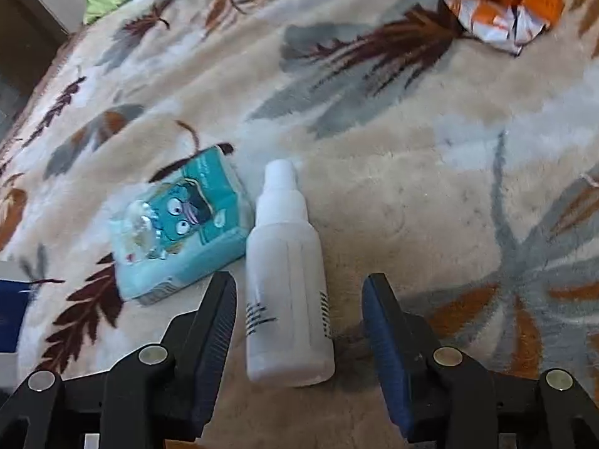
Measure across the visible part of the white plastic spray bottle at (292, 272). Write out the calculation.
True size: about 2.7 cm
Opposite edges: (245, 276), (324, 270)
Size in the image = sqrt((324 - 245)^2 + (276 - 270)^2) = 79 px
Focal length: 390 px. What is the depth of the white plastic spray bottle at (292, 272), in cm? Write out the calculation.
Depth = focal length * true size / size in the image = 390 * 2.7 / 79 = 13.3 cm
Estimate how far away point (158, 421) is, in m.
0.061
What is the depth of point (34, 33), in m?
0.813
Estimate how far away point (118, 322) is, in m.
0.181
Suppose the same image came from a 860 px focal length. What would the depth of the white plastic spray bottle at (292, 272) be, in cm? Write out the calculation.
Depth = focal length * true size / size in the image = 860 * 2.7 / 79 = 29.4 cm
